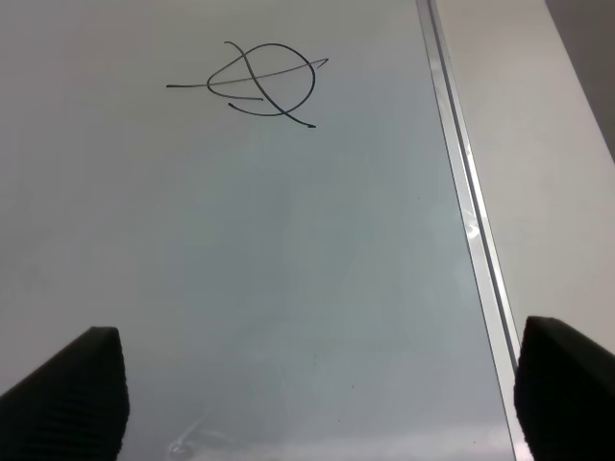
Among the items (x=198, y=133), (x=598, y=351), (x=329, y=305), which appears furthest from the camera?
(x=198, y=133)

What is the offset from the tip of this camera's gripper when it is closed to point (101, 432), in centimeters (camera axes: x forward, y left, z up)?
(-0.7, 4.4, -0.8)

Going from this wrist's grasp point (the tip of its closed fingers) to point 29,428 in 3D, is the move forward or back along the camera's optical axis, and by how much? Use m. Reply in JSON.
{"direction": "back", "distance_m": 0.034}

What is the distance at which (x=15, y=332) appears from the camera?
39.9cm

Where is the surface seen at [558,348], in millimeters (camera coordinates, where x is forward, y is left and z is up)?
(109, -47, -21)

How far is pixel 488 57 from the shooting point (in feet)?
1.754

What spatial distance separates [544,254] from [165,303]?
0.873 ft

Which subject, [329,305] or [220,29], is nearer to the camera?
[329,305]

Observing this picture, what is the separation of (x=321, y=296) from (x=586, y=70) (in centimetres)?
32.4

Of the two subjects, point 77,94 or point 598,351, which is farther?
point 77,94

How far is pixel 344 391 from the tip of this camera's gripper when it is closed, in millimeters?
249

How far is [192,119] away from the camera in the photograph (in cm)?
50.6

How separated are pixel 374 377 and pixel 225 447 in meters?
0.099

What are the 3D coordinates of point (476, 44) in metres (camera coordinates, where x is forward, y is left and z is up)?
(0.547, -0.160, 0.178)

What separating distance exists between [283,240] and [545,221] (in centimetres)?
19.0

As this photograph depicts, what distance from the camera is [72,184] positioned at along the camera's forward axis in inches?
18.67

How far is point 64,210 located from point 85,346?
0.386 metres

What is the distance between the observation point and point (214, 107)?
513 millimetres

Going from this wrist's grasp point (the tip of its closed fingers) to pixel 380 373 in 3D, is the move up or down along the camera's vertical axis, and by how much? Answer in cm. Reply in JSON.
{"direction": "down", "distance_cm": 5.7}

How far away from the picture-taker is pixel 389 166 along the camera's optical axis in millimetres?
462

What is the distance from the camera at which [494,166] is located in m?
0.456

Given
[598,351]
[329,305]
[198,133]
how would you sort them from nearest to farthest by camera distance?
[598,351], [329,305], [198,133]

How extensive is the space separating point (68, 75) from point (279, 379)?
0.365 meters

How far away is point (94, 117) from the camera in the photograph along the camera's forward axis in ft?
1.690

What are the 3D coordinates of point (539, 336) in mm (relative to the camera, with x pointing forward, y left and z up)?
(117, -47, -20)

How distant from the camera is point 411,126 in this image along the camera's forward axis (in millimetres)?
487

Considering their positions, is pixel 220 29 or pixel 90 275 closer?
pixel 90 275
